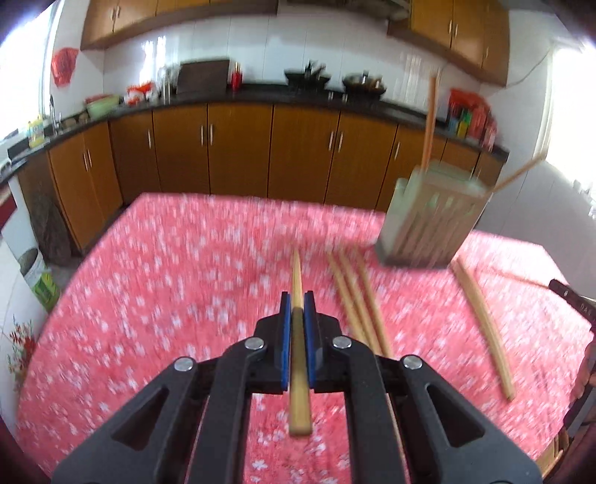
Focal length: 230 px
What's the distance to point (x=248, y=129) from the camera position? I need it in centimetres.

118.6

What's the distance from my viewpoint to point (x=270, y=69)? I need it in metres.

1.379

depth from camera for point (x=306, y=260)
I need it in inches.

11.9

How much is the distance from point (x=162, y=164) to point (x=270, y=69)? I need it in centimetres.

106.3

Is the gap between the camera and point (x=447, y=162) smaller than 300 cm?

yes

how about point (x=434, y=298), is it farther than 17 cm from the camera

yes

